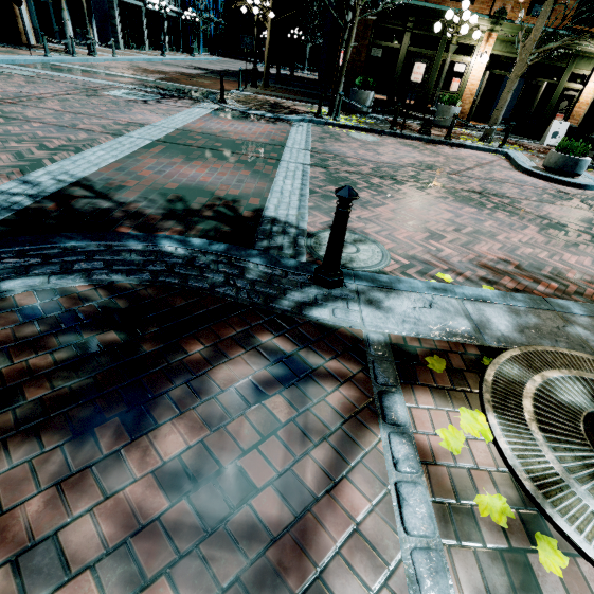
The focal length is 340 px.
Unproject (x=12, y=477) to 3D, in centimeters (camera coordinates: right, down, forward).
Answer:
(-125, 79, 152)

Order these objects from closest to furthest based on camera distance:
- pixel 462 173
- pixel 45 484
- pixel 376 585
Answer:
pixel 376 585
pixel 45 484
pixel 462 173

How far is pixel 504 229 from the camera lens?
5414 mm

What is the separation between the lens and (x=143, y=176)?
5.10 meters

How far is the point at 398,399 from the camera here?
6.93 feet

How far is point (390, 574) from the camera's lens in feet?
4.60

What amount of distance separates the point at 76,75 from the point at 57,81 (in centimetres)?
193

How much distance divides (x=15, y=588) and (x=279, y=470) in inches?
40.4

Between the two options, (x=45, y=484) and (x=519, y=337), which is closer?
(x=45, y=484)

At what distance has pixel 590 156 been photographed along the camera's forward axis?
550 inches

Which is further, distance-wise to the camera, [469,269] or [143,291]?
[469,269]

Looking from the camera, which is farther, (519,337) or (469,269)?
(469,269)

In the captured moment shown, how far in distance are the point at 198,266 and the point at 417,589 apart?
2.77 meters

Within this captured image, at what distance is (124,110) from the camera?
8.81 m

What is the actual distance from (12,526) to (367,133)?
1231 centimetres

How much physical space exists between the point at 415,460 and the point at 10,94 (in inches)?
457

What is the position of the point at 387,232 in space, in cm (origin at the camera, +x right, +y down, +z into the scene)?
(125, -89, 464)

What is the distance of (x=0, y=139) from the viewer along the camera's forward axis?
5608 millimetres

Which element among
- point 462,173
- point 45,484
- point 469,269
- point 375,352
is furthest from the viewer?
point 462,173

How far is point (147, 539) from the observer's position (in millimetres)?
1383

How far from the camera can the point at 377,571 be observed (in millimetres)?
1397

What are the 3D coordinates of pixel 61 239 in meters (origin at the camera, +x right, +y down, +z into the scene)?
(-2.23, -0.54, 3.28)

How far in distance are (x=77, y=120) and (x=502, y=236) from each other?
860 centimetres
